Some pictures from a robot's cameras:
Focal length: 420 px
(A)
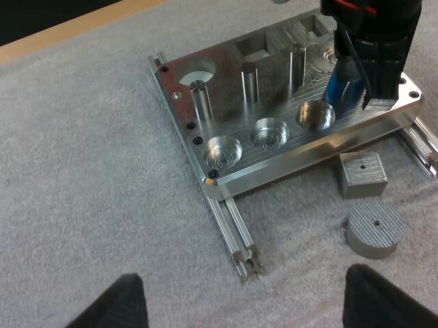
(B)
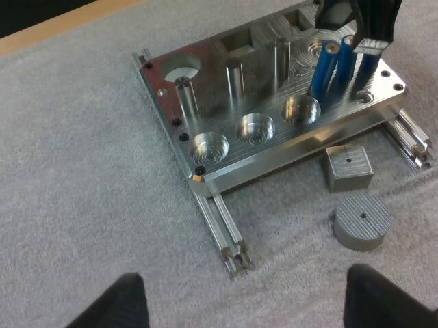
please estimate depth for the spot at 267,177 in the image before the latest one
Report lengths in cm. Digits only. 42.6
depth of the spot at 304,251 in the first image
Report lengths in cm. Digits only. 41.1
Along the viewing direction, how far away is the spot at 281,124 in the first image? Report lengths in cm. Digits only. 42.9
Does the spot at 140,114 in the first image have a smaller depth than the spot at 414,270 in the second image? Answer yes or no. no
